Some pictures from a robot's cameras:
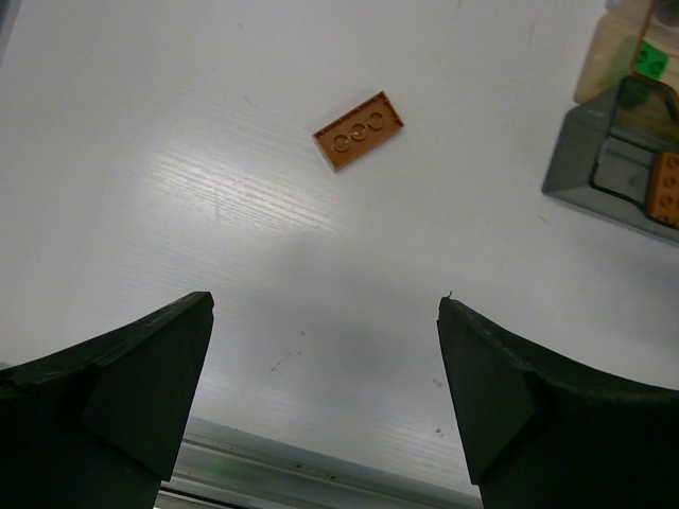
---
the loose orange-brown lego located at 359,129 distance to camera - 31.9 cm
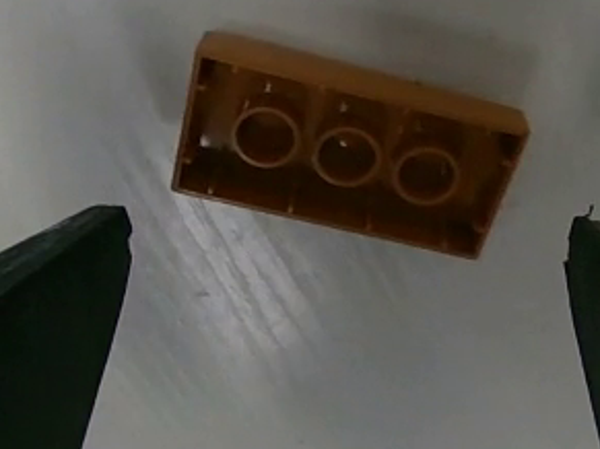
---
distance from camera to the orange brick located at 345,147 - 16.0 cm
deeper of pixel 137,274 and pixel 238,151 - pixel 137,274
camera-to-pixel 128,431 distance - 22.3 cm
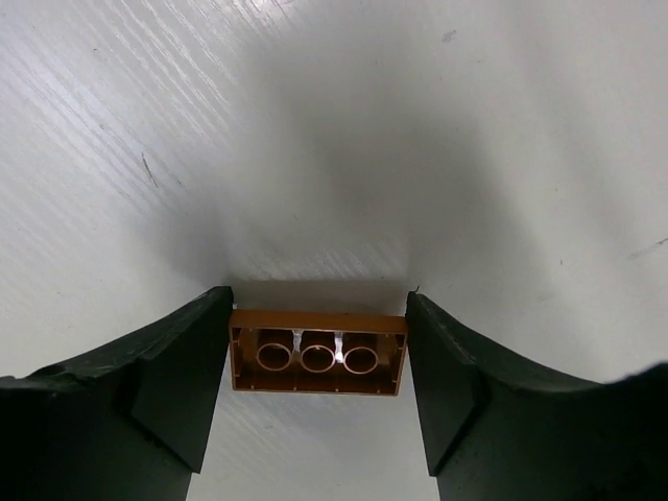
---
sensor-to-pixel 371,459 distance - 19.6 cm
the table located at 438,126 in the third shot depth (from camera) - 12.9 cm
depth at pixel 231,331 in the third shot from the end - 32.2 cm
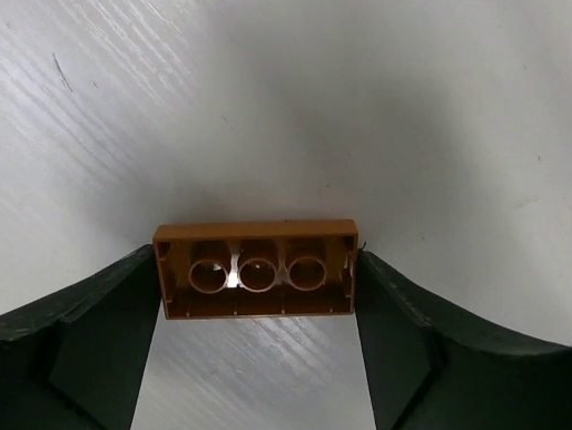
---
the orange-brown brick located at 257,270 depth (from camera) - 14.8 cm
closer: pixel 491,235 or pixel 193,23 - pixel 193,23
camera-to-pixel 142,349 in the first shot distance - 9.8 cm
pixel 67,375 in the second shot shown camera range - 12.9 cm
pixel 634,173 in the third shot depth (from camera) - 14.0 cm
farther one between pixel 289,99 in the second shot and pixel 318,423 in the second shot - pixel 318,423 in the second shot
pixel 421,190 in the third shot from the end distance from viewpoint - 16.2 cm
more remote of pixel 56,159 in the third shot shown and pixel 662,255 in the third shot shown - pixel 662,255 in the third shot shown
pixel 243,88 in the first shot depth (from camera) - 31.5 cm
